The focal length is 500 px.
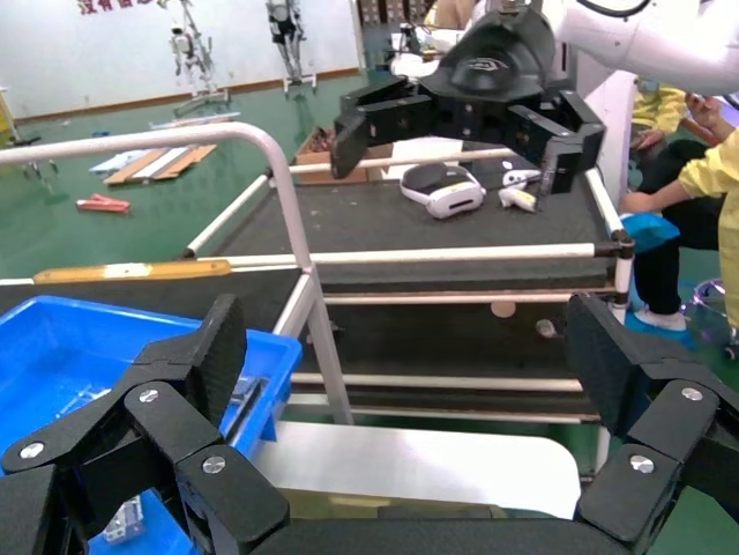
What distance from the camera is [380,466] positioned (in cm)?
75.8

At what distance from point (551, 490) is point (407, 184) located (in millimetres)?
1003

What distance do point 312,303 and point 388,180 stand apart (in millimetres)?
981

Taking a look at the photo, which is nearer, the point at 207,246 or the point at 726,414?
the point at 726,414

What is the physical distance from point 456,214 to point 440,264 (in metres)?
0.28

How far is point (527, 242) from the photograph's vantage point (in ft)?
3.93

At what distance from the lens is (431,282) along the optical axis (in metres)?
1.13

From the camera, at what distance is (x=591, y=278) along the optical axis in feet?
3.45

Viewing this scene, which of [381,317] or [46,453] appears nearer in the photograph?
[46,453]

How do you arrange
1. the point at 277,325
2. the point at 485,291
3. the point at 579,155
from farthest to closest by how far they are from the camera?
the point at 485,291 > the point at 277,325 > the point at 579,155

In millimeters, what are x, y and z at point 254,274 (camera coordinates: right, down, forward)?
(-185, -4, 812)

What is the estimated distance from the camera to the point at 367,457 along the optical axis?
0.78 m

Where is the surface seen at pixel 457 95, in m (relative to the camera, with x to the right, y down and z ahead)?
(0.054, -0.111, 0.306)

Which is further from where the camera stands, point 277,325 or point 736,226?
point 736,226

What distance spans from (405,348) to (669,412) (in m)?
1.43

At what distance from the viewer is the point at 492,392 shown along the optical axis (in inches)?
54.30

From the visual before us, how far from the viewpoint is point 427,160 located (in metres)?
1.62

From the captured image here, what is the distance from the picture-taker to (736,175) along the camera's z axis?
1.33 metres

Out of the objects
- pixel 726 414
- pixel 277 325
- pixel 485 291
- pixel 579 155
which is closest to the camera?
pixel 726 414

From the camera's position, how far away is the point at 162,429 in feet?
0.31

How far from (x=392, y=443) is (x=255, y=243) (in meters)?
0.81

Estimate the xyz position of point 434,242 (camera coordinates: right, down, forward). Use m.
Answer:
(0.166, -0.089, 1.282)

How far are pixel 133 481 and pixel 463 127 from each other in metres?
0.28
